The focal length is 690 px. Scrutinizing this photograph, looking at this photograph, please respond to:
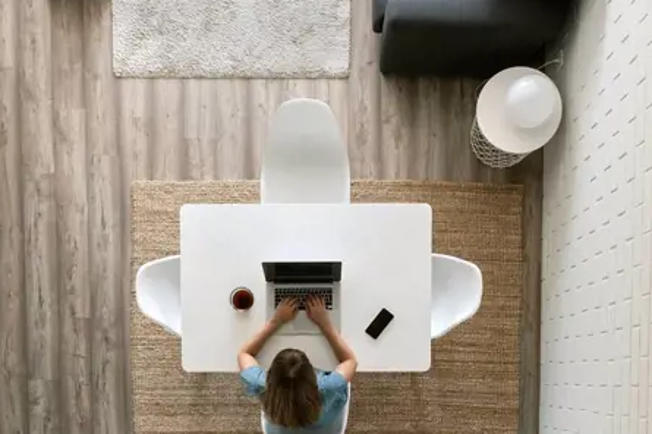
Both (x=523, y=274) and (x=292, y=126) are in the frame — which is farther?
(x=523, y=274)

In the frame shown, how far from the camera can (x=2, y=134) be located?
2.69 metres

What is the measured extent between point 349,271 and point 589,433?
0.95m

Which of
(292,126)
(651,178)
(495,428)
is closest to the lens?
(651,178)

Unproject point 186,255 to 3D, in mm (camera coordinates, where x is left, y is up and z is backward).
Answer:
(416, -116, -2051)

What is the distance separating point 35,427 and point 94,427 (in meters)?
0.23

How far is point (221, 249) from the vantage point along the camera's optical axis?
205cm

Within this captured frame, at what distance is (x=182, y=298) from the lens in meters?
2.04

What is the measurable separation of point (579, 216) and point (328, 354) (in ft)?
3.28

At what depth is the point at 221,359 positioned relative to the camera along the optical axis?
2048 mm

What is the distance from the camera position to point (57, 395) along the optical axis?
8.75 ft

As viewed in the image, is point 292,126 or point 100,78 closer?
point 292,126

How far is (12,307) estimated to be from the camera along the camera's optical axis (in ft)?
8.76

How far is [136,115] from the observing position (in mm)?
2698

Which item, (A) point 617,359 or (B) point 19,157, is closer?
(A) point 617,359

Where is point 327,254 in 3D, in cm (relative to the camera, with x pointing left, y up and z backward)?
(0, -11, -204)

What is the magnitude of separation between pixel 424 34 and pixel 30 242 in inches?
66.7

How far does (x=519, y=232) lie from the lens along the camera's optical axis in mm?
2682

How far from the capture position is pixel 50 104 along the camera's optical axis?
8.84 feet

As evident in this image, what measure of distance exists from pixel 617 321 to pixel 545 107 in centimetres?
78

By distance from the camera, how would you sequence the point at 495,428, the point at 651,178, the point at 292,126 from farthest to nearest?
1. the point at 495,428
2. the point at 292,126
3. the point at 651,178

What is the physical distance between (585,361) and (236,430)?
1286 millimetres

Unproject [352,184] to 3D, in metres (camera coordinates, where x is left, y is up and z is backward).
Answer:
(-0.10, 0.13, -2.67)
